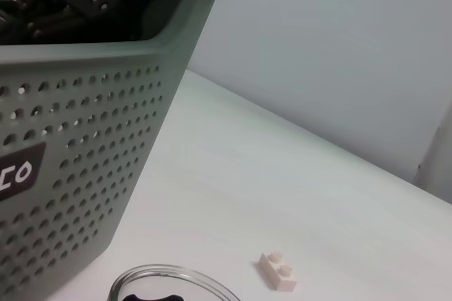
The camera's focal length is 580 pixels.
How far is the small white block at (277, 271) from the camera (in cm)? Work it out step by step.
Physical size ≈ 1.9 cm
Endpoints: (266, 280), (287, 264)
Size in pixels = √((287 − 266)² + (280 − 264)²) = 26 px
Distance from the camera = focal length × physical size ÷ size in pixels = 580 × 1.9 ÷ 26 = 42.4 cm
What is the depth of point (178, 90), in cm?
78.8
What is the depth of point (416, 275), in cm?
53.7
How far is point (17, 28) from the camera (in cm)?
31.1
